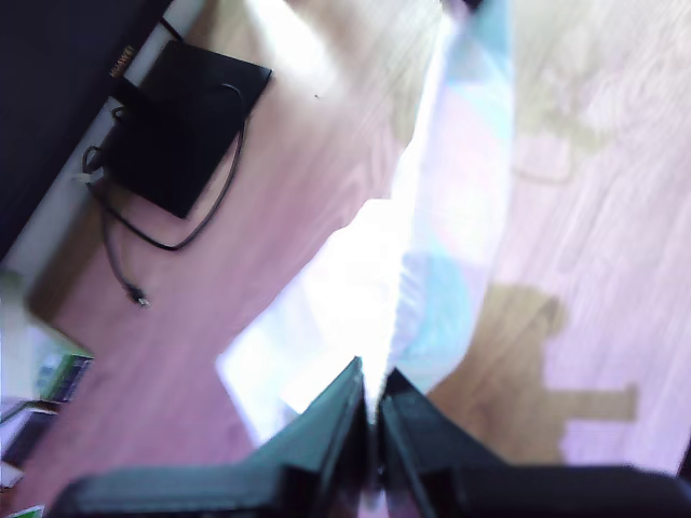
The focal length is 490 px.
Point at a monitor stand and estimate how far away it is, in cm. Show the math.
Pixel: (180, 121)
Edges: (130, 190), (211, 52)
Size in pixels = √((211 − 130)² + (190 − 52)²) = 160 px
Physical size ≈ 18.1 cm
Depth = focal length × physical size ÷ size in pixels = 490 × 18.1 ÷ 160 = 55.4 cm
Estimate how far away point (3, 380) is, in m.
0.428
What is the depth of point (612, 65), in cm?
36.7
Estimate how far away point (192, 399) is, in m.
0.422
